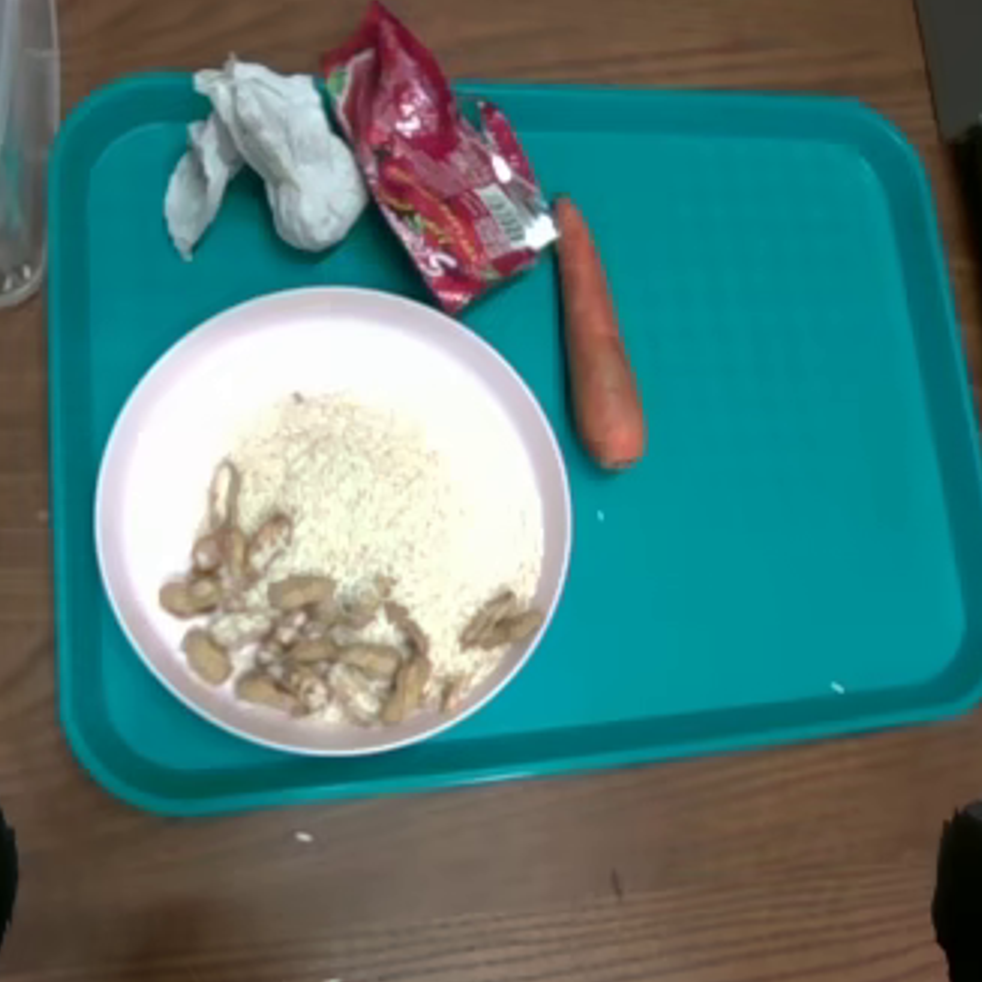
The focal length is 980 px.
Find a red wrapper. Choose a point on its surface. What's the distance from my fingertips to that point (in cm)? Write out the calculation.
Where the fingertips would meet: at (468, 840), depth ≈ 9.5 cm
Red wrapper: at (445, 166), depth ≈ 42.7 cm
Forward = object depth - fingertip depth = 42.7 - 9.5 = 33.2 cm
Right of the fingertips ≈ -1.3 cm
Down from the fingertips ≈ -17.8 cm
Distance = sqrt(forward^2 + right^2 + down^2) = sqrt(33.2^2 + (-1.3)^2 + (-17.8)^2) = 37.7 cm
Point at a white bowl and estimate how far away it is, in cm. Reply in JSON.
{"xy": [316, 340], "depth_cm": 40.4}
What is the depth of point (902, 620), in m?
0.448
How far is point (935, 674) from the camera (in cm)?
44.6
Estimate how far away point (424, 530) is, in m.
0.399
